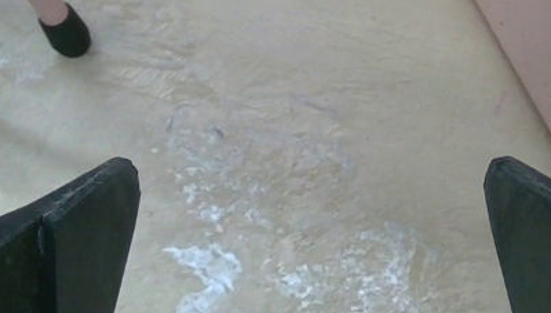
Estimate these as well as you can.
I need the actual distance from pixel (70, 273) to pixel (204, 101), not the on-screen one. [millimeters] about 191 mm
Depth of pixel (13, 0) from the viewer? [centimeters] about 32.6 cm
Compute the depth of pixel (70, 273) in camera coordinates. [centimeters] about 11.4 cm
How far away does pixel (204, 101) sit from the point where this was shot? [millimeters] about 299 mm
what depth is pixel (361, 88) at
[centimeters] about 30.5 cm
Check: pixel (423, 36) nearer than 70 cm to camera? yes
